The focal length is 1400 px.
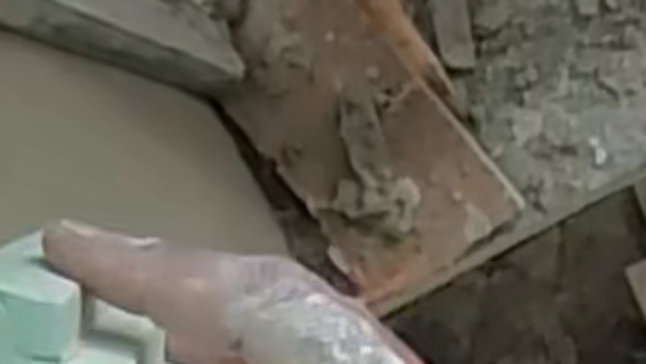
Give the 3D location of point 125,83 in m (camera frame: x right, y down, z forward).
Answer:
(-0.077, -0.038, 0.551)

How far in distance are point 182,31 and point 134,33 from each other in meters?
0.06

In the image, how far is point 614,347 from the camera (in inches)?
35.46

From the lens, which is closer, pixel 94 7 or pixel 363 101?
pixel 94 7

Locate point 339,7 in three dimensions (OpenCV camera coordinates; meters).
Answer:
(0.008, -0.082, 0.664)

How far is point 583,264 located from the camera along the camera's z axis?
902 mm

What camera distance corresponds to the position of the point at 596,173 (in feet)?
2.14

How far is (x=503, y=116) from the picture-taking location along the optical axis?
0.66 metres

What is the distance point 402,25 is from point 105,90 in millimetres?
187

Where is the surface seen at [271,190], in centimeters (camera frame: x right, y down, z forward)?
(-2.5, 0.4, 67.8)

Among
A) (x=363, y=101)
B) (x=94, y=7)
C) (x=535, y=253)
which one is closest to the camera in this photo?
(x=94, y=7)

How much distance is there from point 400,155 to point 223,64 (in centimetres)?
9.2

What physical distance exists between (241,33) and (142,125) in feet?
0.43

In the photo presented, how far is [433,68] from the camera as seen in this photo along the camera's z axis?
2.171 feet

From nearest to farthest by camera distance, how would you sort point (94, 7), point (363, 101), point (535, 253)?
point (94, 7)
point (363, 101)
point (535, 253)

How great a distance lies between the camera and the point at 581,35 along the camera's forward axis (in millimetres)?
654

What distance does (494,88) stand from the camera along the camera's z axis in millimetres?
661

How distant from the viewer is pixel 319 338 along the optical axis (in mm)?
265

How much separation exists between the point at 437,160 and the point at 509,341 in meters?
0.29

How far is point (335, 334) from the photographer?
0.27 m
